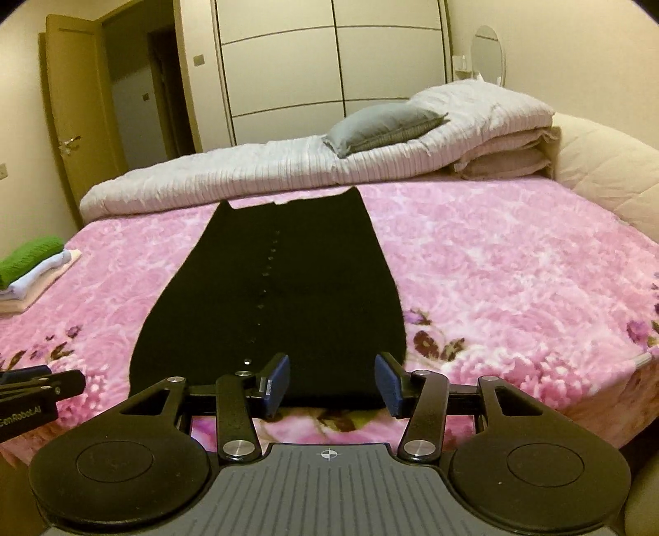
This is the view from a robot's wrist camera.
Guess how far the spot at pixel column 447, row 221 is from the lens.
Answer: About 70.0 cm from the camera.
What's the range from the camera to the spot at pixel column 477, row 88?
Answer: Looks like 102.0 cm.
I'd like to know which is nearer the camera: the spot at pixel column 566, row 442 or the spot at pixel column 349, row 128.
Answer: I'd say the spot at pixel column 566, row 442.
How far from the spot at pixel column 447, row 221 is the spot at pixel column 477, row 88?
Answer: I'd say 84.8 cm.
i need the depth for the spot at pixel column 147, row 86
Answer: It's about 264.3 cm away.
